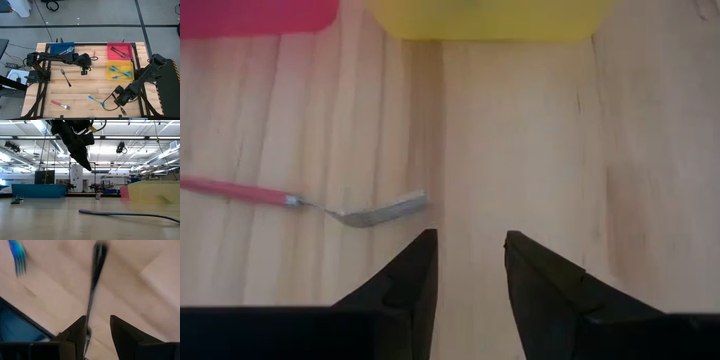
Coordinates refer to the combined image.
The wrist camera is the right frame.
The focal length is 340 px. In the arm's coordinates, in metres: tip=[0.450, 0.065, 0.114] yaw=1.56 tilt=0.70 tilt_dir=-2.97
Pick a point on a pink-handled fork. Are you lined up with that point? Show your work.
Pink-handled fork: pixel (301, 200)
Going straight down, the gripper lands at: (491, 278)
Error right in the picture: about -0.133 m
Error up in the picture: about 0.054 m
Picture right, in the arm's axes = (cos(yaw), sin(yaw)) = (cos(1.56), sin(1.56)) = (0.011, 1.000)
Picture up, in the arm's axes = (-sin(yaw), cos(yaw)) = (-1.000, 0.011)
Move = error right * picture right + error up * picture up = -0.133 * (0.011, 1.000) + 0.054 * (-1.000, 0.011) = (-0.055, -0.132) m
Goal = tip + move = (0.450, 0.065) + (-0.055, -0.132) = (0.395, -0.067) m
Distance to move = sqrt((-0.055)^2 + (-0.132)^2) = 0.143 m
Lined up (within 0.02 m)? 0.143 >= 0.02, so no
